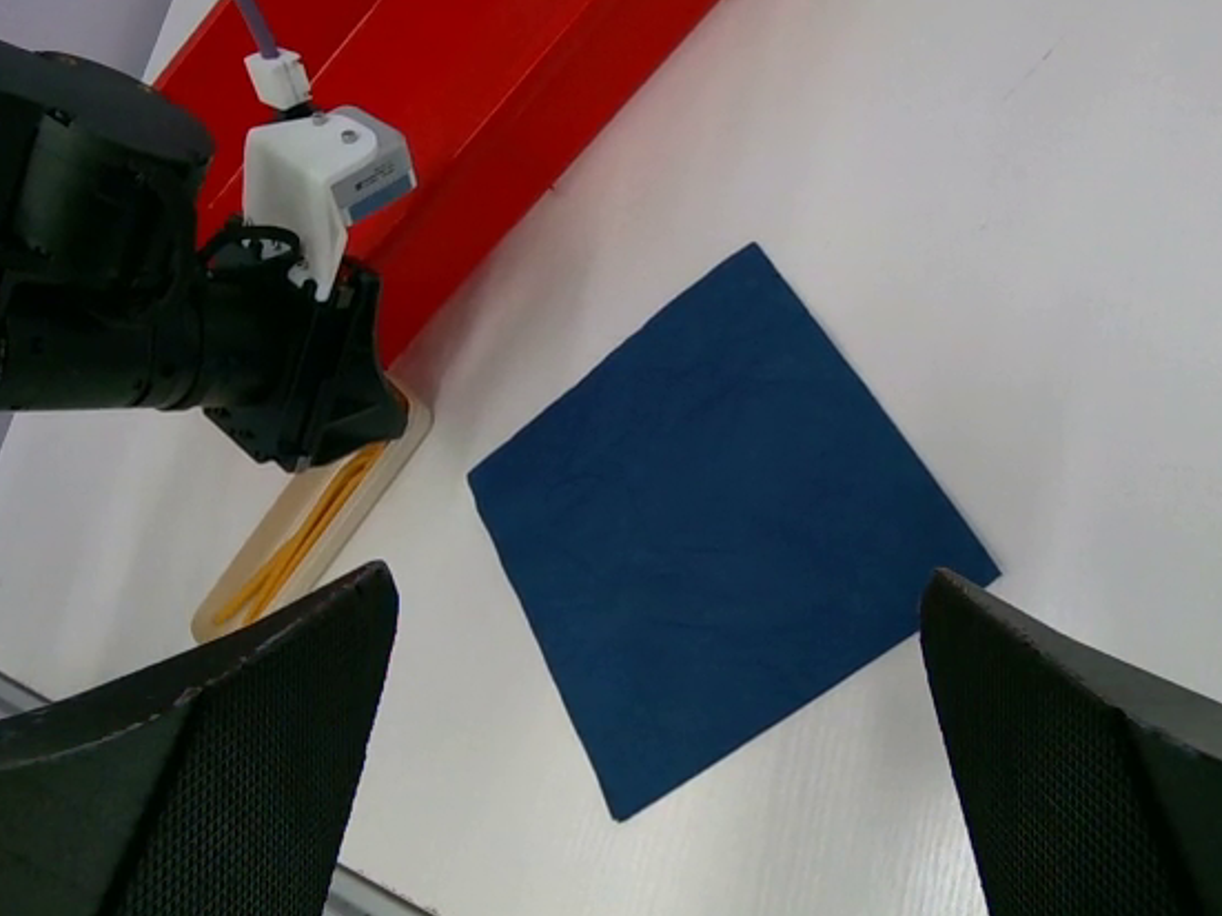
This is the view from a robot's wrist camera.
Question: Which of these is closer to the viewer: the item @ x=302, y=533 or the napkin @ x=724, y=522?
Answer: napkin

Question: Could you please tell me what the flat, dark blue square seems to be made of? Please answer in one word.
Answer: Fabric

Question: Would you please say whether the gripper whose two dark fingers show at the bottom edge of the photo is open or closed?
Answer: It is open.

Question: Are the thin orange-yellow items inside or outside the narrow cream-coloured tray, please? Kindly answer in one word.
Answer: Inside

